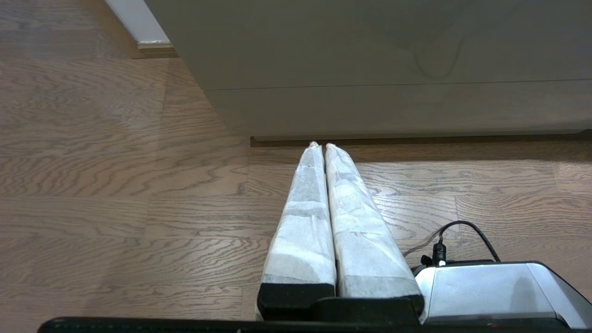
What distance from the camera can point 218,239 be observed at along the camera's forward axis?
0.892 metres

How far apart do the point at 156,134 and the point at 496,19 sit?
952 mm

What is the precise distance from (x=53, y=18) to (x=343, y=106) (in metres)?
1.245

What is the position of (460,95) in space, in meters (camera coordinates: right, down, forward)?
(0.357, -0.166, 0.653)

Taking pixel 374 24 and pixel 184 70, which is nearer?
pixel 374 24

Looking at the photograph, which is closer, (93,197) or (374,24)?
(374,24)

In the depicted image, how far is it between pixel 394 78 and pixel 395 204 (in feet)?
1.398

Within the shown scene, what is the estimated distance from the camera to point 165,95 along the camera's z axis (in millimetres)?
1044

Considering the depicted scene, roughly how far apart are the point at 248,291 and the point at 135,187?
0.482m

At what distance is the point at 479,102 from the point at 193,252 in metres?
0.847

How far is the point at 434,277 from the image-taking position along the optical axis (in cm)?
60.0

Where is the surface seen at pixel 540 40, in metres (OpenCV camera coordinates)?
(0.398, -0.213, 0.488)

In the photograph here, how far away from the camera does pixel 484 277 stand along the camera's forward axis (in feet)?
1.948

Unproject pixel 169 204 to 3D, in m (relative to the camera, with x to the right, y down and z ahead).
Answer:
(-0.392, 0.101, 0.930)

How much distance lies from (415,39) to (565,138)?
792mm

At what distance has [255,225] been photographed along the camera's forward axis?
89.6 centimetres

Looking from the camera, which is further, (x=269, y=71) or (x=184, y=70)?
(x=184, y=70)

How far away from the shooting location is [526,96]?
0.659 m

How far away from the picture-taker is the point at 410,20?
17.44 inches

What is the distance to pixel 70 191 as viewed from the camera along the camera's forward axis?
0.964 meters

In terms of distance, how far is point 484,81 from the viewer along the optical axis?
0.602 metres
